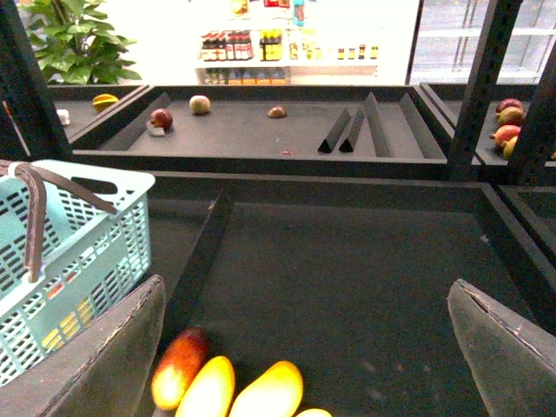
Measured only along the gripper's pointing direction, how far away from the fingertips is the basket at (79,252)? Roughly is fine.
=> Around 11 inches
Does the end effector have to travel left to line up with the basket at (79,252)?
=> Yes
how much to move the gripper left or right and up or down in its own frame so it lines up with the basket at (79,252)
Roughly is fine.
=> Left by 10 inches, down by 8 inches
